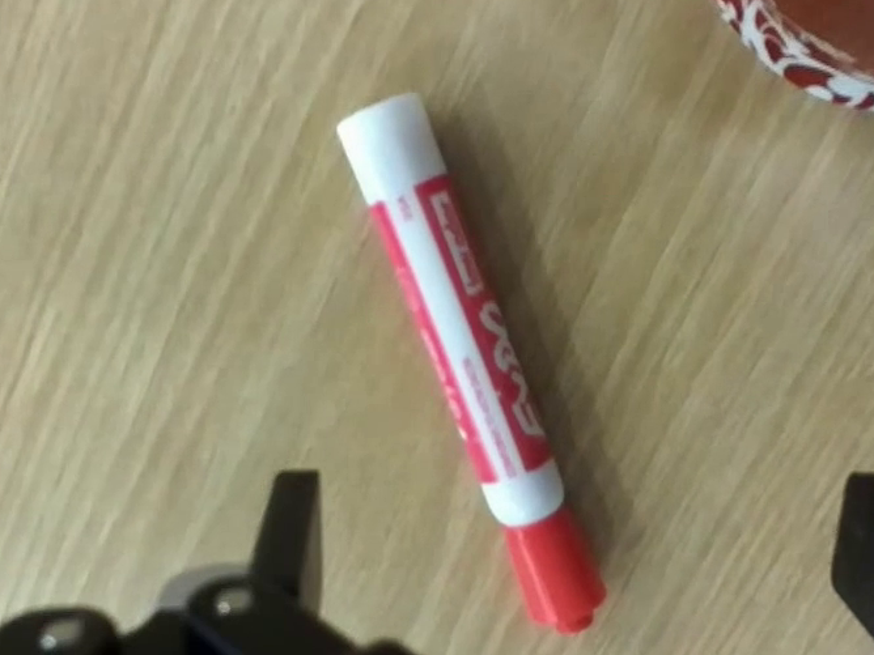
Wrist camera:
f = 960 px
<question>Estimate depth: the marker at (385, 132). Give it in inches.</question>
<answer>The marker at (385, 132) sits 7.6 in from the camera.</answer>
<question>How long is the marker at (385, 132) physically, in inches?</question>
<answer>The longest visible dimension of the marker at (385, 132) is 4.7 in.</answer>
<question>The marker at (385, 132) — how wide is it in reality, in inches?</question>
<answer>To grasp the marker at (385, 132), the gripper must open about 0.7 in.</answer>
